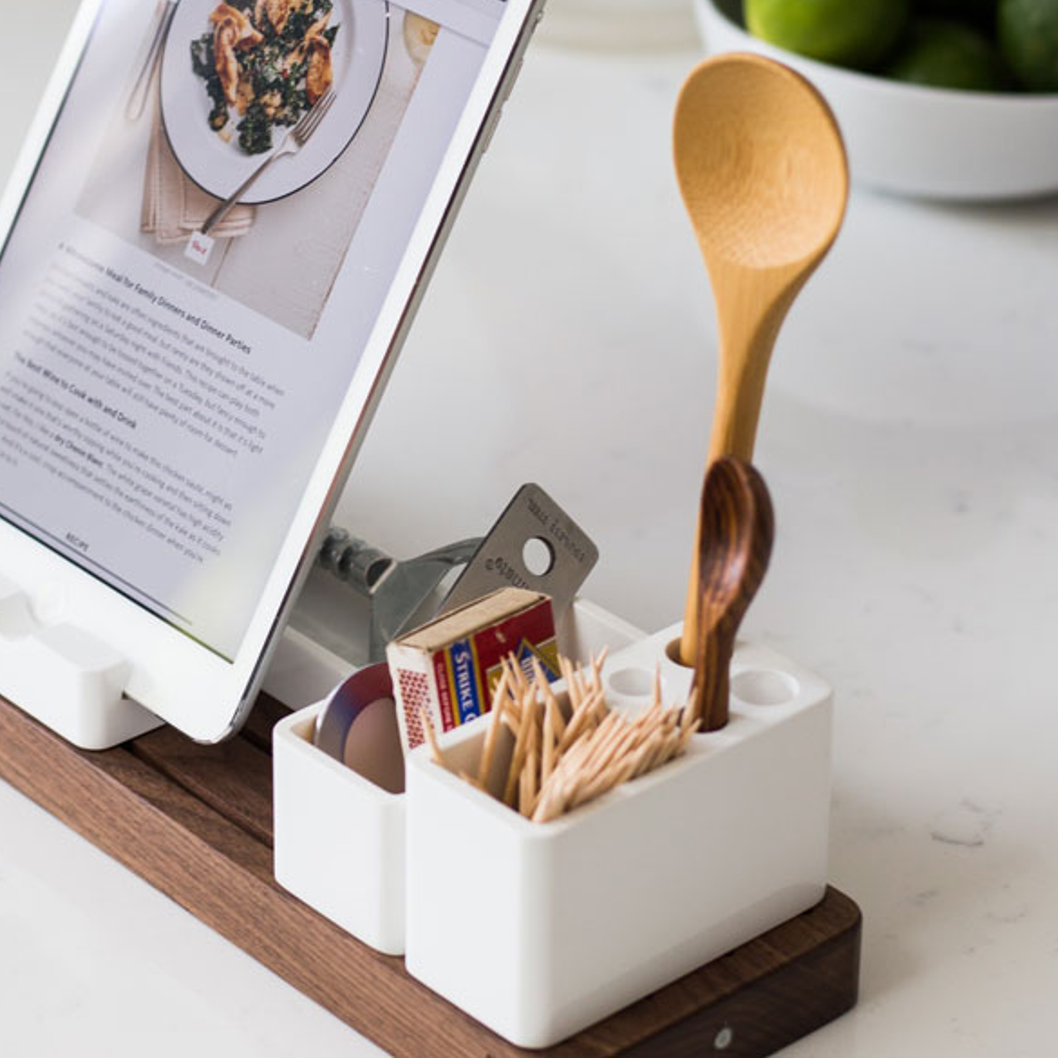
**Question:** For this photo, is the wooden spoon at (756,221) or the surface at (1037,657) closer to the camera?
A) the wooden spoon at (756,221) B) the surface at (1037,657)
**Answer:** A) the wooden spoon at (756,221)

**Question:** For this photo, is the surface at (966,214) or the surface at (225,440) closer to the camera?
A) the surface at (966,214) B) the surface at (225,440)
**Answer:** B) the surface at (225,440)

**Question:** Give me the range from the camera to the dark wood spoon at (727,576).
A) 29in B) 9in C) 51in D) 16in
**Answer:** A) 29in

